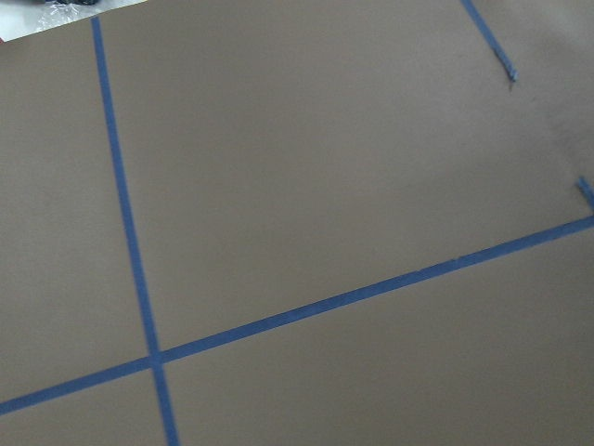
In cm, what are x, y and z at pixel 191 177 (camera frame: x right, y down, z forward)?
(-10.2, -4.6, 41.7)

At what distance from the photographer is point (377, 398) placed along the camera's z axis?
1.106 feet

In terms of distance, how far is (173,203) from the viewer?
409 millimetres

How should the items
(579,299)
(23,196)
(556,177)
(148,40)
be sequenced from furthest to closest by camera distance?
(148,40), (23,196), (556,177), (579,299)

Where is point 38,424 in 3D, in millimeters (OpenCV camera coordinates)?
(-212, 163, 352)

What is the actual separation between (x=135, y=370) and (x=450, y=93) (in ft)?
1.267

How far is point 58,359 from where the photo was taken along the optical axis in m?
0.368

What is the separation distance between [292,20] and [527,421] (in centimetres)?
43.9

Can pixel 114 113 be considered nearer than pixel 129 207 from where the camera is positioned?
No

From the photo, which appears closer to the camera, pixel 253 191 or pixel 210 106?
pixel 253 191

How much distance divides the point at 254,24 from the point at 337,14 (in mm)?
91

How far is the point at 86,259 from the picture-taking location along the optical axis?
396 mm

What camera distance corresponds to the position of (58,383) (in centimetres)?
36.1

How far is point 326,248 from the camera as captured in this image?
1.252 ft

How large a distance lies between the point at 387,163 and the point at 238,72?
0.608ft

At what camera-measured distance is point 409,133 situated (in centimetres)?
41.4

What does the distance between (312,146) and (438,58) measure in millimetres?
162

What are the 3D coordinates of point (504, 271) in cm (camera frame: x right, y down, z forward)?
(17.3, 3.9, 36.2)

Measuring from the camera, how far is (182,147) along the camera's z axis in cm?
43.0

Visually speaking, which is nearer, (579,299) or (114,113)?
(579,299)

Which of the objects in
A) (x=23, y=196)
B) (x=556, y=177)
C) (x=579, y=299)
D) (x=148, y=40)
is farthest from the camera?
(x=148, y=40)

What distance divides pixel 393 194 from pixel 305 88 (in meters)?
0.145

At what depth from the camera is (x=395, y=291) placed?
1.193ft
